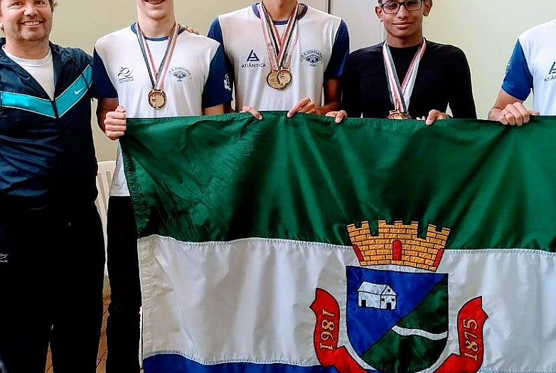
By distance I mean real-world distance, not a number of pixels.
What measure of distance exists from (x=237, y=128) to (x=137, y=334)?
91cm

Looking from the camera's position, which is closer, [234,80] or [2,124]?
[2,124]

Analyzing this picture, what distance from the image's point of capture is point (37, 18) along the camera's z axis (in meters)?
2.22

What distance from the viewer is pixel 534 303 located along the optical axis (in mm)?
2053

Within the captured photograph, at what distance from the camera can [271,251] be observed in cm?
214

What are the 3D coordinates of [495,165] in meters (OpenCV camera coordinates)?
(0.69, -0.07, 2.05)

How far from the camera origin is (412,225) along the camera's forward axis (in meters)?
2.07

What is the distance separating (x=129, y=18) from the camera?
3997 mm

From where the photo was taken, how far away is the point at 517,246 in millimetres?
2050

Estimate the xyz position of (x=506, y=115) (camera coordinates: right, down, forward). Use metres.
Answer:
(0.72, -0.22, 2.03)

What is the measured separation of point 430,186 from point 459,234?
18 centimetres

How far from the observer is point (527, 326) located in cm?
206

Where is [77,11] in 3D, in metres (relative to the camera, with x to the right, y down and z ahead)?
(-1.14, -1.00, 3.70)

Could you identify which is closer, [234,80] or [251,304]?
[251,304]

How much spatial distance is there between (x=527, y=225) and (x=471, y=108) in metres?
0.63

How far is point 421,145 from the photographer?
2062 mm

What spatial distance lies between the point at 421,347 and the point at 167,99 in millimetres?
1213

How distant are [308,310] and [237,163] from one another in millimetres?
529

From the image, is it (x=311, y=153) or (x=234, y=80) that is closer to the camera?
(x=311, y=153)

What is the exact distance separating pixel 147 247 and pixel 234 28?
0.97 meters

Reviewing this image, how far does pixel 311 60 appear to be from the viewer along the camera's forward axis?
2.56 metres
